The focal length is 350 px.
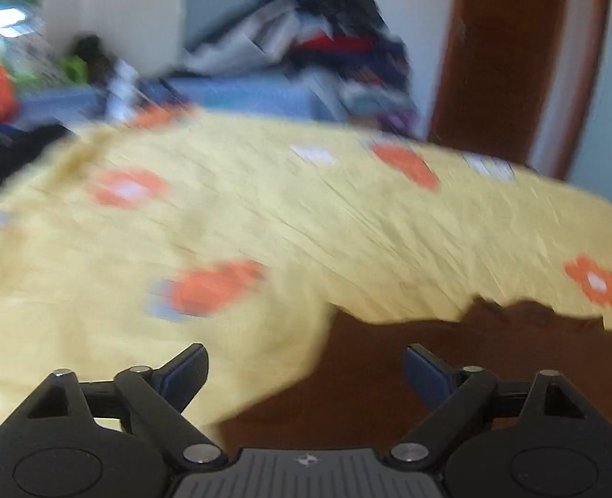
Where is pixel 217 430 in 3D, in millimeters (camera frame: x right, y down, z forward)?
(-48, 99, 171)

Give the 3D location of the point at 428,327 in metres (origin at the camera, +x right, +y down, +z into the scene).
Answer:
(0.087, 0.055, 0.238)

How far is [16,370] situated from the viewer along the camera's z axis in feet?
0.557

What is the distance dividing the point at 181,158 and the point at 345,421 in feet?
1.303

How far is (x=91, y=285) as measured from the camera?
247 mm

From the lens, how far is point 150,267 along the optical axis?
0.272 meters

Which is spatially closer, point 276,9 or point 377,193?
point 377,193

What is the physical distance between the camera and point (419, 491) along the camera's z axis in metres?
0.047

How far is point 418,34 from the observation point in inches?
75.62

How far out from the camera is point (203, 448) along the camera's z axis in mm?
59

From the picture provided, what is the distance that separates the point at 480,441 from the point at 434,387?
1.88 inches

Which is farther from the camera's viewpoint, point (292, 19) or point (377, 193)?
point (292, 19)

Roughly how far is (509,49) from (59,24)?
3.145m

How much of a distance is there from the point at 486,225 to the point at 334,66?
1.641 metres

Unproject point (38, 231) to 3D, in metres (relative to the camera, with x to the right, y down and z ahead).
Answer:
(-0.276, -0.021, 0.290)

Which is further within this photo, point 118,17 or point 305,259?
point 118,17

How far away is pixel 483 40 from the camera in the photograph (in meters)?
1.866

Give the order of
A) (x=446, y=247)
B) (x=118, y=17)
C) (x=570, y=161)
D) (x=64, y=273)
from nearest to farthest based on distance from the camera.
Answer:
(x=64, y=273) < (x=446, y=247) < (x=570, y=161) < (x=118, y=17)

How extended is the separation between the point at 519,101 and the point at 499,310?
2.527m

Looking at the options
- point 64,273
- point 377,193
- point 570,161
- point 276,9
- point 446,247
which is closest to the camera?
point 64,273

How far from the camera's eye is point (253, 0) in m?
1.623

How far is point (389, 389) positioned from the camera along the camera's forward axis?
20.0cm

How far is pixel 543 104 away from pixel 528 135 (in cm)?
28.9
